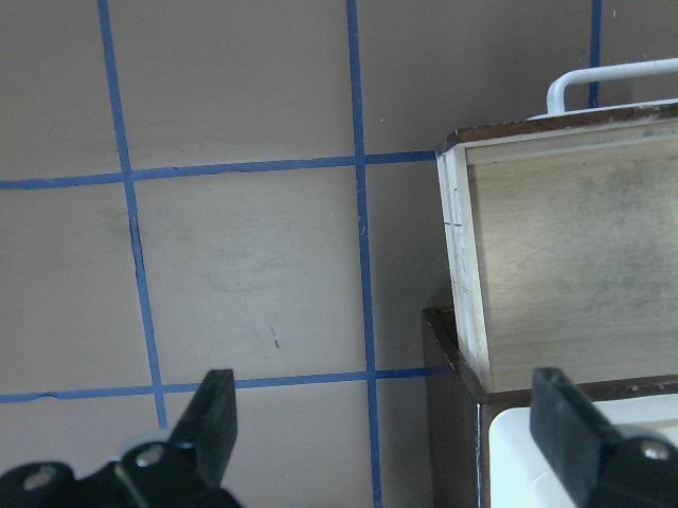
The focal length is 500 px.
Operator: I'm wondering how far the point at (x=94, y=155) is from the point at (x=567, y=464). Use cm.
Robot: ~51.7 centimetres
Operator: How far into the scene is the point at (x=441, y=415), counting from the camera? Use cm.
Robot: ~46.9 centimetres
Operator: From this vantage point, how far off is the point at (x=406, y=34)? Use cm.
Robot: ~48.8 centimetres
Operator: The point at (x=563, y=355) vs the point at (x=567, y=464), which is nearer the lens?
Robot: the point at (x=567, y=464)
Operator: Which is closer to the camera if you compare the point at (x=511, y=455) and the point at (x=94, y=155)?
Robot: the point at (x=511, y=455)
